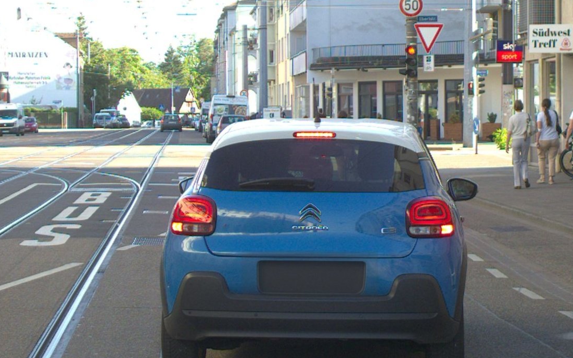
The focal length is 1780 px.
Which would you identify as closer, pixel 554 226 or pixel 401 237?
pixel 401 237

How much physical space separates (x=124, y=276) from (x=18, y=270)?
1126 millimetres

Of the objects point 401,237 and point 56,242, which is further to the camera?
point 56,242

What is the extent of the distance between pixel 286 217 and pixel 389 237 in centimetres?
55

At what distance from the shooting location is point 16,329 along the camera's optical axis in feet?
40.4

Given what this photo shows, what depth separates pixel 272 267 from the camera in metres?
9.32

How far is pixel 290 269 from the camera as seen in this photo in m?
9.23

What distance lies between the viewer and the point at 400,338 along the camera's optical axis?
30.2ft

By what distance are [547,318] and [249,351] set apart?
3.99m

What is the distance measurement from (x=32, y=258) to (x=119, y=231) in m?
4.45

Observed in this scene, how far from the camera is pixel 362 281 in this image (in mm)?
9285

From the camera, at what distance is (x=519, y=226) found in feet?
80.3

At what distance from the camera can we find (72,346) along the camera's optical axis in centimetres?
1138

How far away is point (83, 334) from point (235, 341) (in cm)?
296

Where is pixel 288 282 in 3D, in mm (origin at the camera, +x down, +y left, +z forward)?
(534, -12, 9261)

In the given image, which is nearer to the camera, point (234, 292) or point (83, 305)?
point (234, 292)

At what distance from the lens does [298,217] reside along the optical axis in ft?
30.6

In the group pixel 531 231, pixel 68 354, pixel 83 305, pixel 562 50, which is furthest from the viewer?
pixel 562 50

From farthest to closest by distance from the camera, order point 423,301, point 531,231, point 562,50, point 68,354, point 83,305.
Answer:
point 562,50 → point 531,231 → point 83,305 → point 68,354 → point 423,301

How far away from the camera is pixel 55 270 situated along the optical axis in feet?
54.7

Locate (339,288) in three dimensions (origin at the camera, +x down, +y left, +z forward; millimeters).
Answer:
(563, -275, 9231)

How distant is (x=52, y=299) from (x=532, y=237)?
31.0 feet

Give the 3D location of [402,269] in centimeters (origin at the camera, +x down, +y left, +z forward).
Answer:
(47, -60, 927)
